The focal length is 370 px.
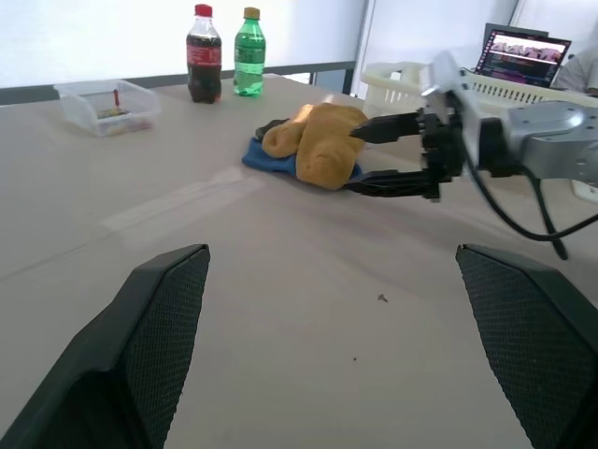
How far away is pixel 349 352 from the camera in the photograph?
232mm

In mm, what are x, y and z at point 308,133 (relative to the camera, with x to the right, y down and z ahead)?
(12, -113, 446)

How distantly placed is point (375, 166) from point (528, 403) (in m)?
0.45

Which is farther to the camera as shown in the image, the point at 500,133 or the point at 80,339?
the point at 500,133

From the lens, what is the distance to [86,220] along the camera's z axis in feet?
1.07

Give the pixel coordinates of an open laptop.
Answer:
[525,50]

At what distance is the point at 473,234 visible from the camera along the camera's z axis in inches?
14.63

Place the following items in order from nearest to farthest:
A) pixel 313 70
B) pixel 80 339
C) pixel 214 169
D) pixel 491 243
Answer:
1. pixel 80 339
2. pixel 491 243
3. pixel 214 169
4. pixel 313 70

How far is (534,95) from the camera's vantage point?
0.62 m

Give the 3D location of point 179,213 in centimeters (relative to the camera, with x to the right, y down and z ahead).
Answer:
(-11.4, -1.3, 35.4)

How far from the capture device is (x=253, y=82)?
0.74m

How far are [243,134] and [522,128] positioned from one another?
1.247 feet

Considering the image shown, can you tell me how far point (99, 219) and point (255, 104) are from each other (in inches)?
18.22

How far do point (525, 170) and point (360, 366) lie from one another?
22.7 cm

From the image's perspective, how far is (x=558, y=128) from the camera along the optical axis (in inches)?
11.53

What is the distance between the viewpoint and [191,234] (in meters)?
0.33

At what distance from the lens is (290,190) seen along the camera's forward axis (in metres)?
0.42

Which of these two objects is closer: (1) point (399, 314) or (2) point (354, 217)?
(1) point (399, 314)
